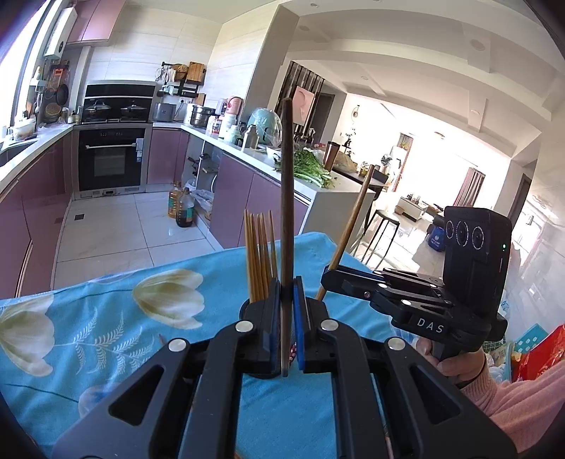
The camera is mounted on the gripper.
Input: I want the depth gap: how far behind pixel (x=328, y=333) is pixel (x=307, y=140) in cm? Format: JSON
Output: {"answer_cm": 259.5}
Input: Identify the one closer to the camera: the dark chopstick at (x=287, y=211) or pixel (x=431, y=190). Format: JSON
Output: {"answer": "dark chopstick at (x=287, y=211)"}
